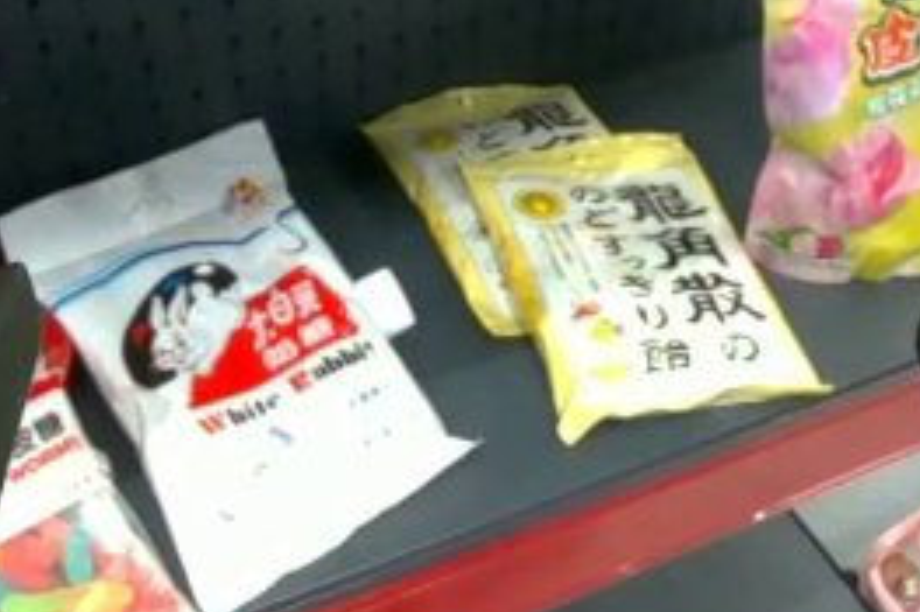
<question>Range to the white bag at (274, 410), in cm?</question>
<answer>48.2 centimeters</answer>
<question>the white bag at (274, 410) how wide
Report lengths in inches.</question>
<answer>4.7 inches</answer>
